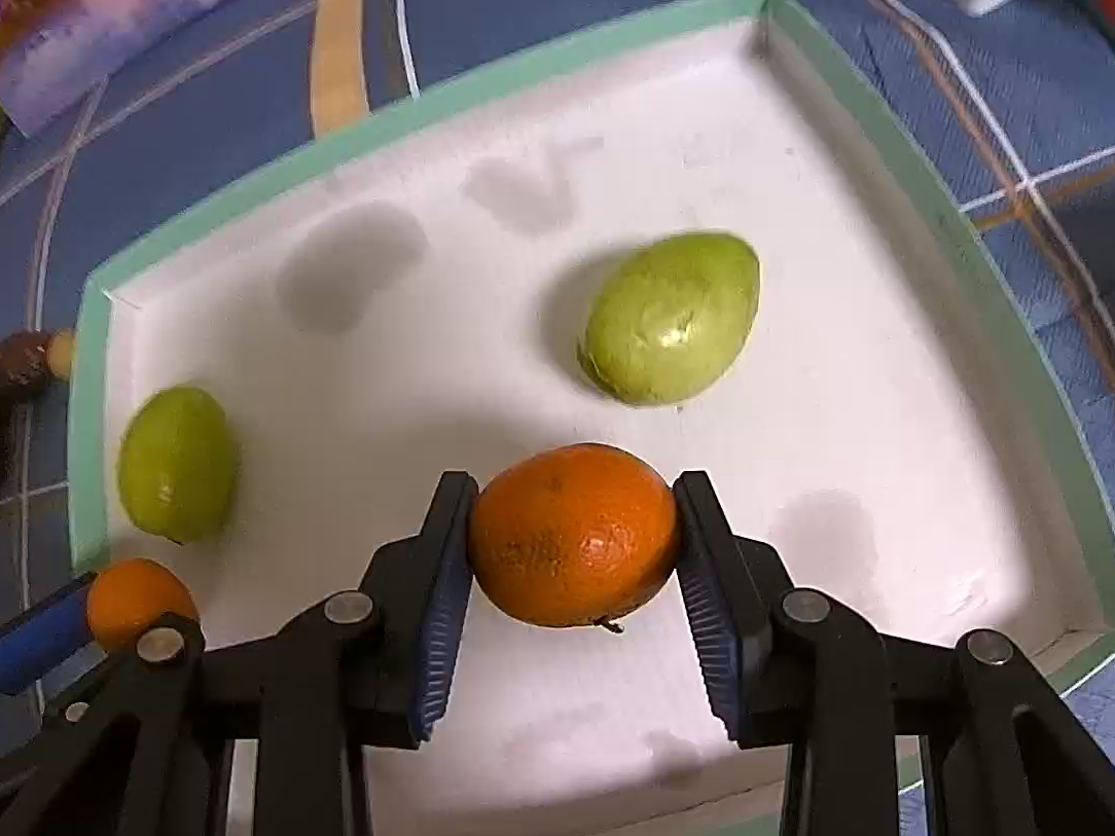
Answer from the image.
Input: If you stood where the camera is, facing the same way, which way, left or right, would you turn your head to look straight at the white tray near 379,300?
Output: left
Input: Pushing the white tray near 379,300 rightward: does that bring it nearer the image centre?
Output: yes
